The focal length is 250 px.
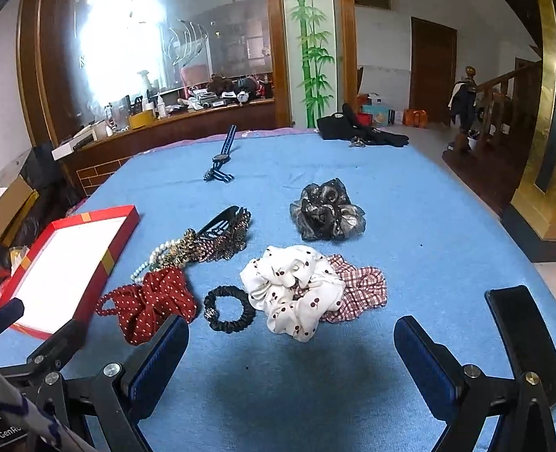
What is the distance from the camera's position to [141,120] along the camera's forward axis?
32.49 inches

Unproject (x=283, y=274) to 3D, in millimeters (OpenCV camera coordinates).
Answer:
(4, 39, 199)

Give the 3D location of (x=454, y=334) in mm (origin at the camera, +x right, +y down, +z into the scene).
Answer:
(174, 105, 182)

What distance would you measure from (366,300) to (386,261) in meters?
0.090

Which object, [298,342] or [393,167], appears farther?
[393,167]

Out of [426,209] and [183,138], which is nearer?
[426,209]

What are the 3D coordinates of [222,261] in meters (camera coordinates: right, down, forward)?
(-0.069, 0.044, 0.303)

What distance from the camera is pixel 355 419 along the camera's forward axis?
14.2cm

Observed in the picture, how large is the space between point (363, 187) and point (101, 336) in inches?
18.15

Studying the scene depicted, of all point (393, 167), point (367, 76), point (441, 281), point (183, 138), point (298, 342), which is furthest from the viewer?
point (367, 76)

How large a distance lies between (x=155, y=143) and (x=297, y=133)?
0.583 m

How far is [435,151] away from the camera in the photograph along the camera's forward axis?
2605 mm

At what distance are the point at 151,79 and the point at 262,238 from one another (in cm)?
109.0

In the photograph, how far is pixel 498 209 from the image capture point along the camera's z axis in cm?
145.5

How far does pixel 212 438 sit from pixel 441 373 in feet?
0.585

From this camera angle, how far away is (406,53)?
3.155 meters

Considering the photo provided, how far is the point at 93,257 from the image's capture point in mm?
327

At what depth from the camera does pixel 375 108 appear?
3528mm

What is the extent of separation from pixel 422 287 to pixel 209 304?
23.3 cm

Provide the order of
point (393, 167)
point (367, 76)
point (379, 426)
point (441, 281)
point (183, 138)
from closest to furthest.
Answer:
point (379, 426) < point (441, 281) < point (393, 167) < point (183, 138) < point (367, 76)

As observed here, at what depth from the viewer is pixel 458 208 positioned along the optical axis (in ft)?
1.155

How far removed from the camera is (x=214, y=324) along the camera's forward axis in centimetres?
22.6

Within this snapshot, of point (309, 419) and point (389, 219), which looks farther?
point (389, 219)
